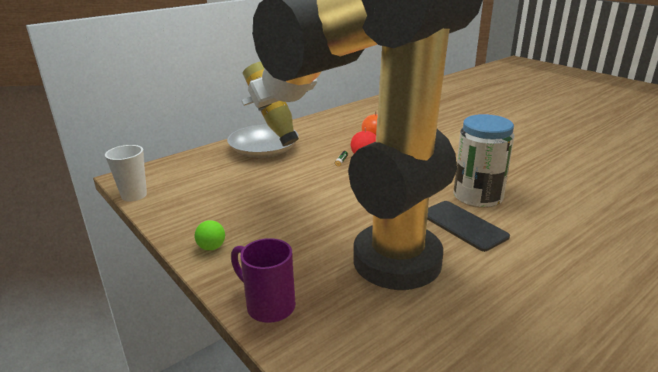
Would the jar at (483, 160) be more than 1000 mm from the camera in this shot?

No.

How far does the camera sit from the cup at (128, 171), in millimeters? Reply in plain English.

The distance from the camera to the cup at (128, 171) is 889 mm.

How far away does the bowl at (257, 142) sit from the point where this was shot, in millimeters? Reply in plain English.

From the look of it, the bowl at (257, 142) is 1146 mm from the camera.

